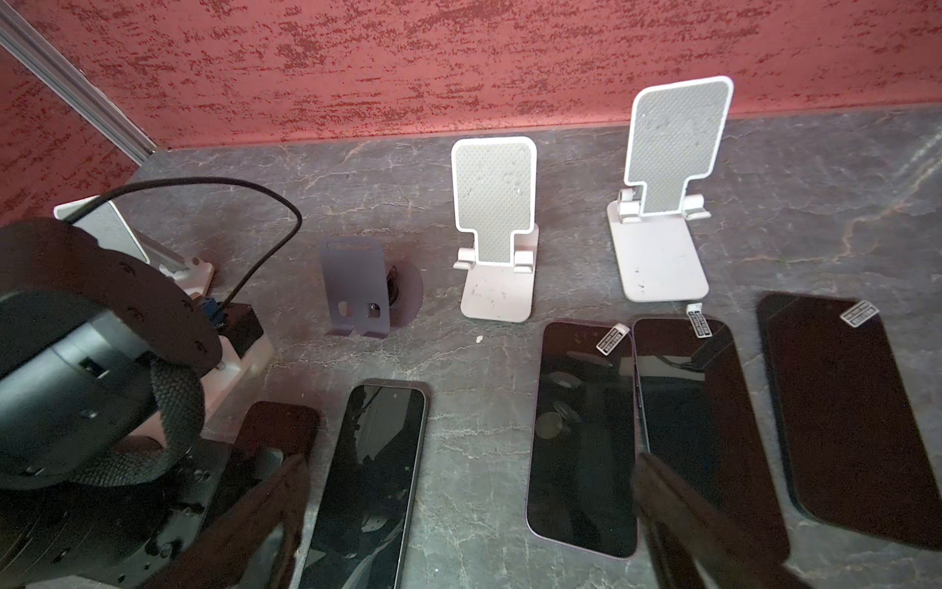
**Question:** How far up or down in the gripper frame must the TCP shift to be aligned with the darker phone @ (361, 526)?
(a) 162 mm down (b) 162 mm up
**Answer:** a

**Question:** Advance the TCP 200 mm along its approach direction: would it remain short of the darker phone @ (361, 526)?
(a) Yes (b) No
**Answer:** b

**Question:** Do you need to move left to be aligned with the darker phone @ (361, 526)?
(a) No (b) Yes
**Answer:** b

